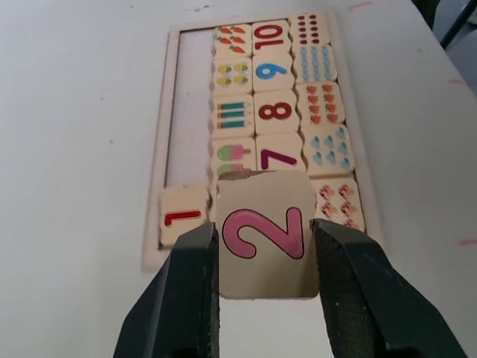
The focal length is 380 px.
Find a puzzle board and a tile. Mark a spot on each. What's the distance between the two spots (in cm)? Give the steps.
Puzzle board: at (254, 83), depth ≈ 25.8 cm
Tile: at (327, 150), depth ≈ 22.5 cm
Gap across the image ≈ 6.4 cm
Depth gap = 25.8 - 22.5 = 3.3 cm
Distance = √(gap across the image² + depth gap²) = √(6.4² + 3.3²) = 7.2 cm
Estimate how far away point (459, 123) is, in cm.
22.9
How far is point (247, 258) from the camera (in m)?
0.095
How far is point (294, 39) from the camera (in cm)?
27.4
